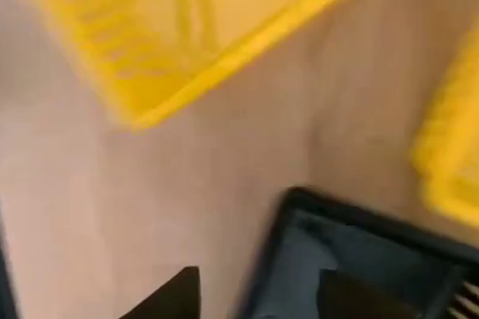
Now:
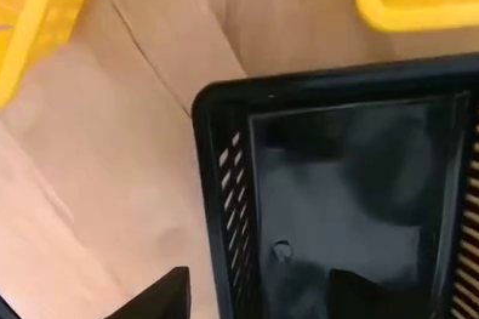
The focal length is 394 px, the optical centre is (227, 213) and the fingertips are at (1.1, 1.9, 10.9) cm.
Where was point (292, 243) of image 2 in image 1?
[279, 318]
